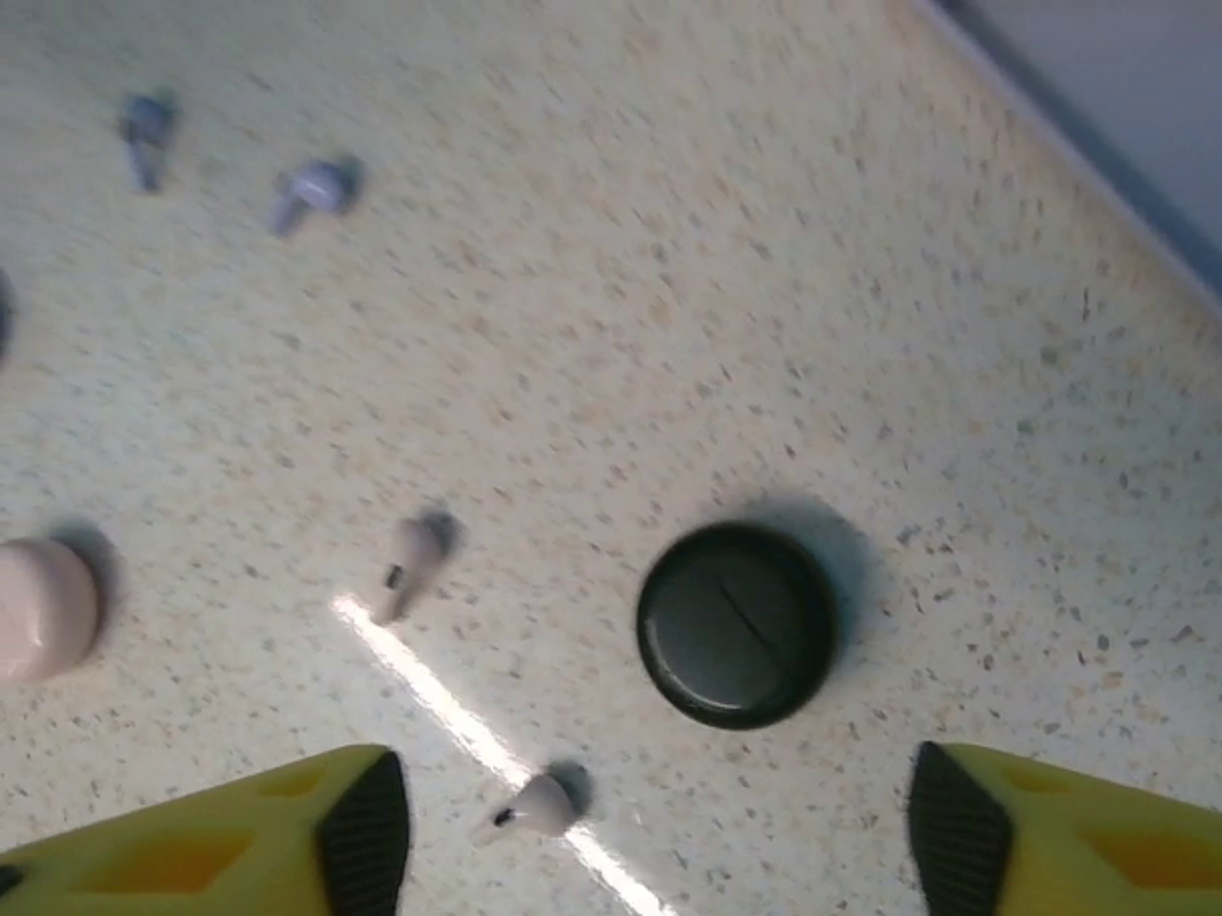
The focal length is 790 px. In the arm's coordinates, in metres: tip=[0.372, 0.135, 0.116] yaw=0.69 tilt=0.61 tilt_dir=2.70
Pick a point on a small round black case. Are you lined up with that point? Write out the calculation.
Small round black case: at (739, 623)
Where the gripper would land, going straight down: (770, 678)
Error right in the picture: about -0.007 m
Error up in the picture: about 0.012 m
Picture right, in the arm's axes = (cos(yaw), sin(yaw)) = (cos(0.69), sin(0.69)) = (0.771, 0.637)
Picture up, in the arm's axes = (-sin(yaw), cos(yaw)) = (-0.637, 0.771)
Move = error right * picture right + error up * picture up = -0.007 * (0.771, 0.637) + 0.012 * (-0.637, 0.771) = (-0.013, 0.005) m
New position = tip + move = (0.372, 0.135) + (-0.013, 0.005) = (0.359, 0.140) m
Distance to move = sqrt((-0.013)^2 + 0.005^2) = 0.014 m
Lined up (within 0.02 m)? 0.014 < 0.02, so yes
